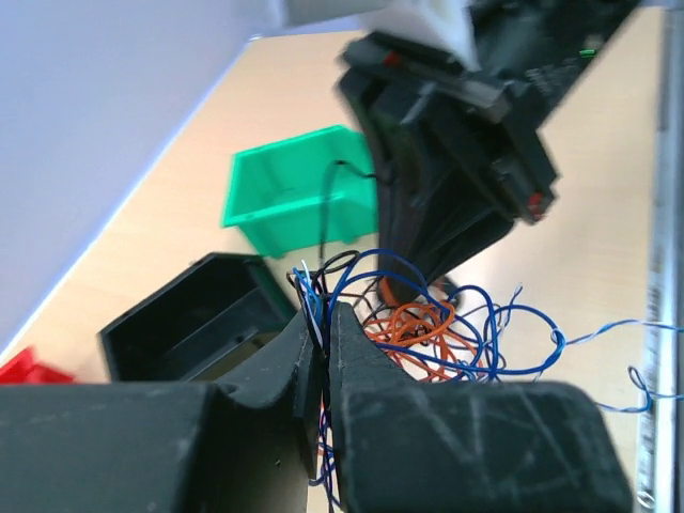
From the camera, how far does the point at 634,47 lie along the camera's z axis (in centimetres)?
54.0

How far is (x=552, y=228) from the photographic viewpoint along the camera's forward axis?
0.43 meters

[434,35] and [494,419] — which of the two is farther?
[434,35]

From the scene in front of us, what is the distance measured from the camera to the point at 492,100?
0.14 meters

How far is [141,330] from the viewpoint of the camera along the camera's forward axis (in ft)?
1.44

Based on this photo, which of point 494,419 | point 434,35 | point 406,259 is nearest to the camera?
point 494,419

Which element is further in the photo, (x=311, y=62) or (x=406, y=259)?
(x=311, y=62)

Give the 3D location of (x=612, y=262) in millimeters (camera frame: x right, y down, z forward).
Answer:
(251, 0, 388)

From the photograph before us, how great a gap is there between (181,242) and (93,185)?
178 mm

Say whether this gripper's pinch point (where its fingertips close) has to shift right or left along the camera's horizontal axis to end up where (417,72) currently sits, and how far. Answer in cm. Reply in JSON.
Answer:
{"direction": "right", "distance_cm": 3.3}

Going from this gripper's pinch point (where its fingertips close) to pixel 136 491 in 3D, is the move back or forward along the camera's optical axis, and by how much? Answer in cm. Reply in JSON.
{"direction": "back", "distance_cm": 11.6}

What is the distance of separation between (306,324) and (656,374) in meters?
0.34

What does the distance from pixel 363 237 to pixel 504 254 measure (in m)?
0.16

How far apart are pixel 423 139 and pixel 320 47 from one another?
0.70 m

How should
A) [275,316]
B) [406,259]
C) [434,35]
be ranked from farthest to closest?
[275,316], [406,259], [434,35]

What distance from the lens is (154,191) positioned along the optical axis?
2.184 feet

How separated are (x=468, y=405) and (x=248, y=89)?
0.82 m

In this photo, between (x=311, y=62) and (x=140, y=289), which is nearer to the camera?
(x=140, y=289)

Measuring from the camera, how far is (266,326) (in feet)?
1.50

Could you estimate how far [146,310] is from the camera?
0.43 m

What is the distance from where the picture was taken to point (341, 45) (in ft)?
2.47

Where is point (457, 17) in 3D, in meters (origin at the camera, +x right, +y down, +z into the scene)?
(0.039, -0.085, 0.144)

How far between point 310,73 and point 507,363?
59.1cm

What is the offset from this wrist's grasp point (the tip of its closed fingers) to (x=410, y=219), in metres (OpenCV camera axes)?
(0.038, -0.037, 0.052)

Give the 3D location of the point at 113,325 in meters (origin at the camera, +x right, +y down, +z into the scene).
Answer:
(-0.233, 0.063, 0.418)

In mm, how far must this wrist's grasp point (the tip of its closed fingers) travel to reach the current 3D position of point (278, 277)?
352

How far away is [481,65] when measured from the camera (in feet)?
0.52
